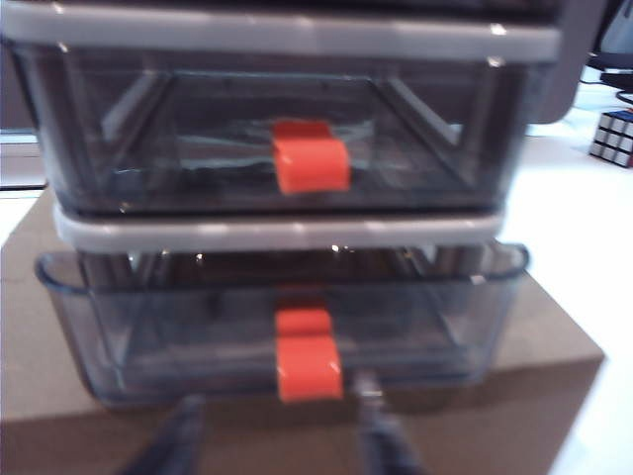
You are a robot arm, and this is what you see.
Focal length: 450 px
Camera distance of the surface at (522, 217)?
46.9 cm

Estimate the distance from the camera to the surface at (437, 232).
14.4 cm

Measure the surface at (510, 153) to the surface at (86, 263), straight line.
13.4 cm

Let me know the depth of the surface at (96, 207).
12.7 cm

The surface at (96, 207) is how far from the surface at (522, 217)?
43.6 cm

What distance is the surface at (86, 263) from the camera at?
13.3 cm

